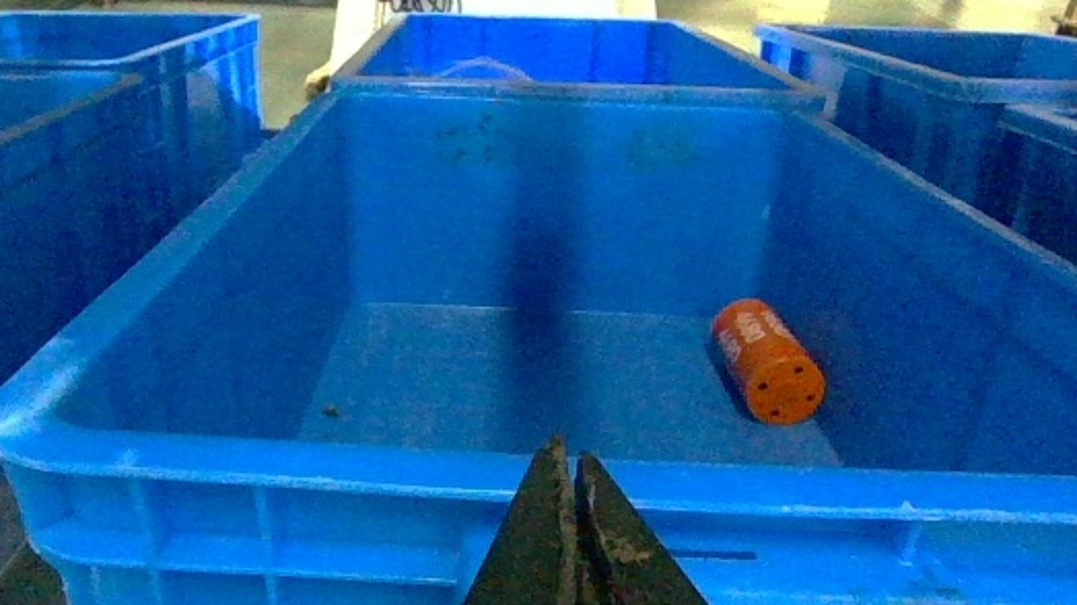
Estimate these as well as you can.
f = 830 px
**Question:** If this image were displayed mirrored, would the orange cap near [765, 361] show up on the left or right half?
**Answer:** left

**Question:** To push the orange cap near [765, 361] off the farther of the photo's left and right edges, which side of it do I poke, right or left?
**Answer:** right

